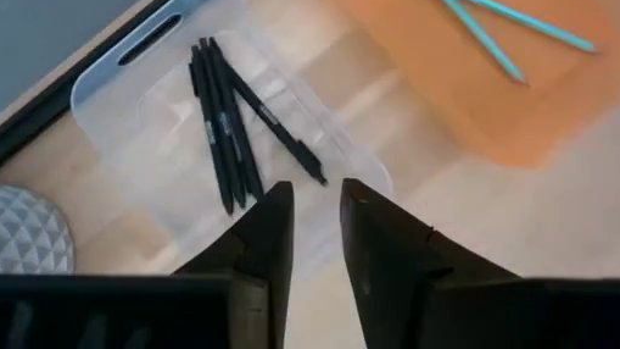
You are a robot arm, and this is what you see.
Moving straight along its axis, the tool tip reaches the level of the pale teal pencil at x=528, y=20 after 246 millimeters.
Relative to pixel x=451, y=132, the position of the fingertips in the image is lower.
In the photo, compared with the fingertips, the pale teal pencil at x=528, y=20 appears higher.
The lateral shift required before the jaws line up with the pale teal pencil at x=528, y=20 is 202 millimeters to the right.
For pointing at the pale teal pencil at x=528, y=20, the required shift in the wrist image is up.
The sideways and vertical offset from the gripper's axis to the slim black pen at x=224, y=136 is 53 millimeters to the left and 60 millimeters down.
